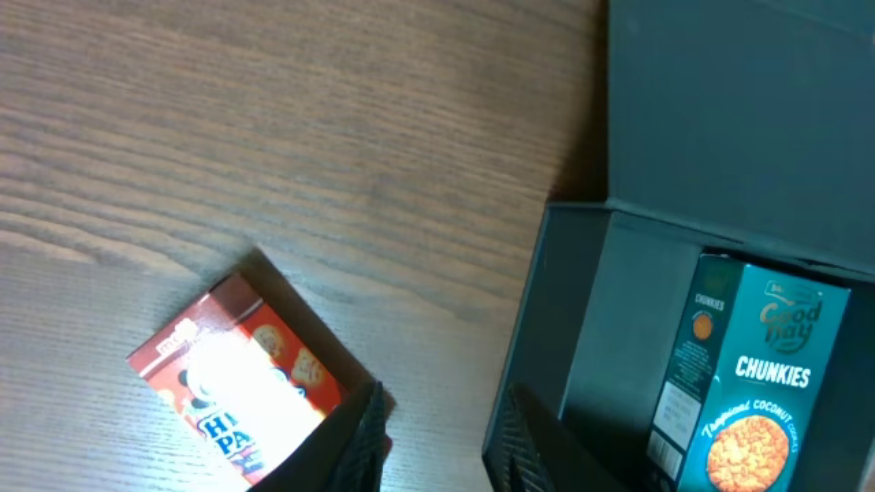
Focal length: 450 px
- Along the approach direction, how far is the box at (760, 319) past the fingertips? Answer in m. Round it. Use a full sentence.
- The forward distance from the fingertips along the gripper's pointing direction to the box at (760, 319) is 0.15 metres.
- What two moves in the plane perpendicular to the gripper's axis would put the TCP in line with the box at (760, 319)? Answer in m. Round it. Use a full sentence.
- The alignment correction needed for the box at (760, 319) in the gripper's own frame is 0.20 metres right and 0.09 metres down.
